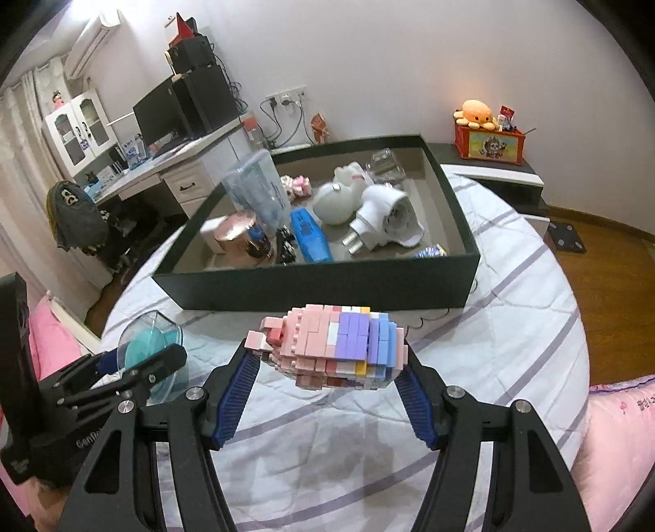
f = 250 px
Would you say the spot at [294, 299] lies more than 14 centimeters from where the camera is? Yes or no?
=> Yes.
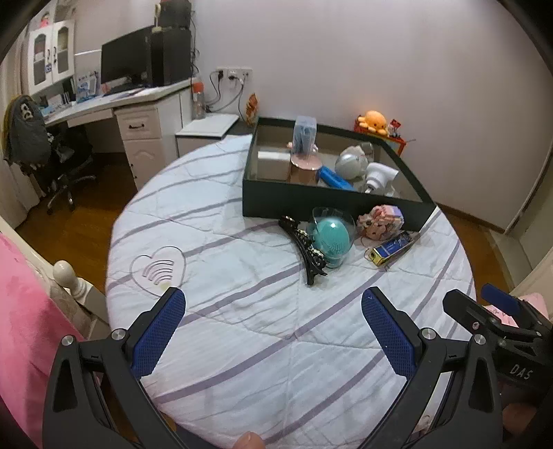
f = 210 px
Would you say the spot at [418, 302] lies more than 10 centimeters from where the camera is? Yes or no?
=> Yes.
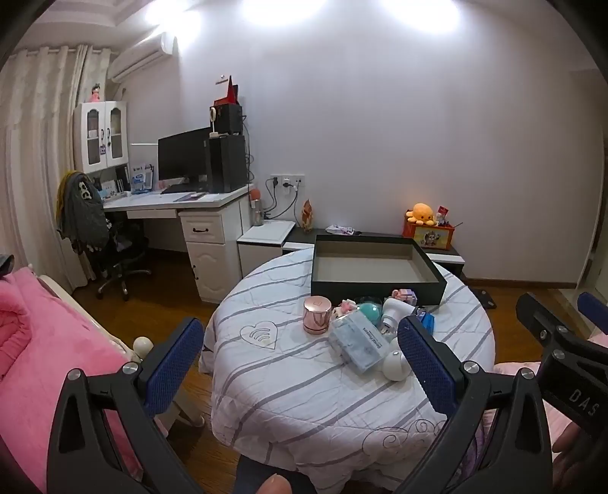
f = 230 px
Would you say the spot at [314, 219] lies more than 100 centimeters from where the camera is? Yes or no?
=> Yes.
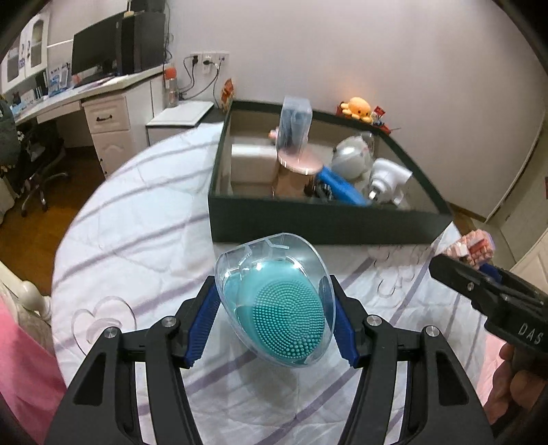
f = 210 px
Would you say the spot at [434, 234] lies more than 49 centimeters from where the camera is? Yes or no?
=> No.
